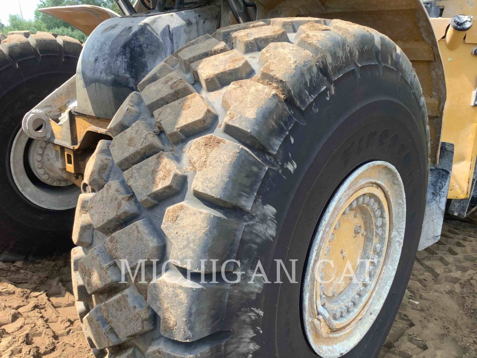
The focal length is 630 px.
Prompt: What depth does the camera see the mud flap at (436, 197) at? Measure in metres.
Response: 3.431 m.

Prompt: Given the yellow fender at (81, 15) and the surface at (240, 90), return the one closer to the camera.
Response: The surface at (240, 90).

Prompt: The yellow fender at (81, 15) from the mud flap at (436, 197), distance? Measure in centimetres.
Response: 243.6 cm.

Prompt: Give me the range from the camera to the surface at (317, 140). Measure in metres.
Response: 2.412 m.

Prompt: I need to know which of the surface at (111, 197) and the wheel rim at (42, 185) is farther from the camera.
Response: The wheel rim at (42, 185).

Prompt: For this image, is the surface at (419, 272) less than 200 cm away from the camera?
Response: No.

